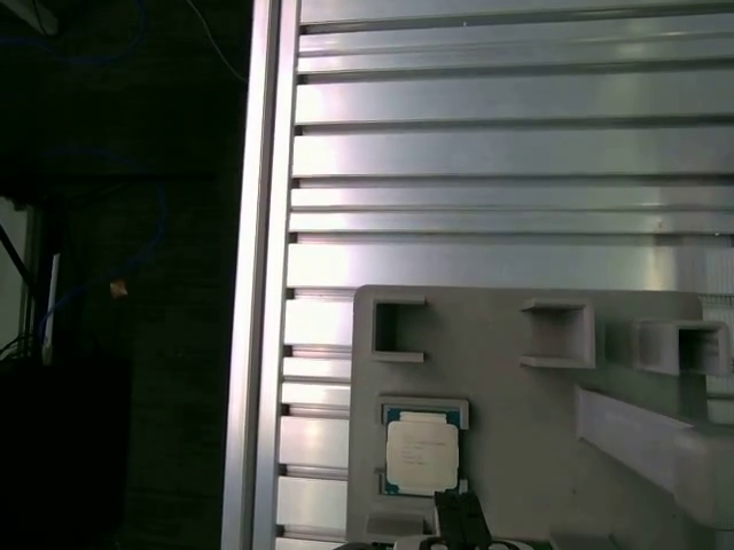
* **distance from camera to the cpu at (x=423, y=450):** 10.8 in
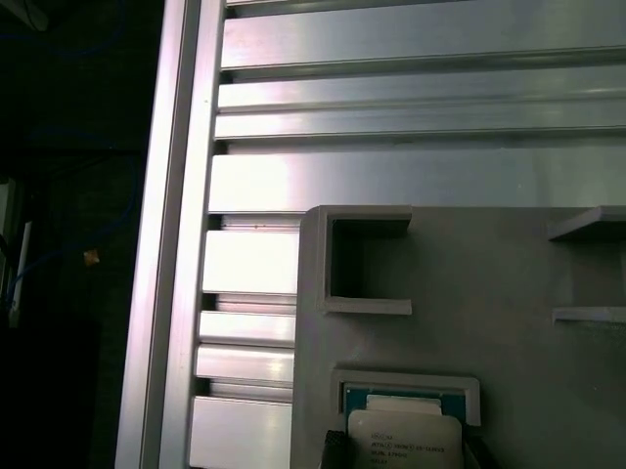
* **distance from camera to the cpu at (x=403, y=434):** 5.6 in
